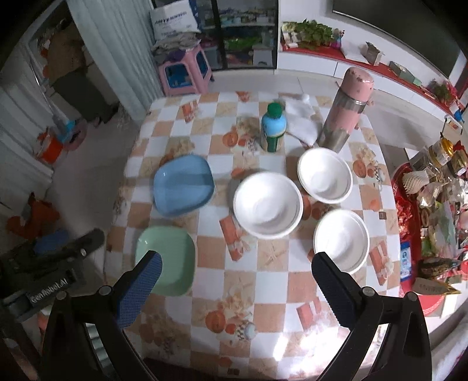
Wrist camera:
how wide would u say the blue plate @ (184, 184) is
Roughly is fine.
~0.14 meters
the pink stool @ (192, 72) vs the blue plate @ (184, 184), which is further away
the pink stool
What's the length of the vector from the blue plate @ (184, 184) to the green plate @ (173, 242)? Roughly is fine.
~0.14 meters
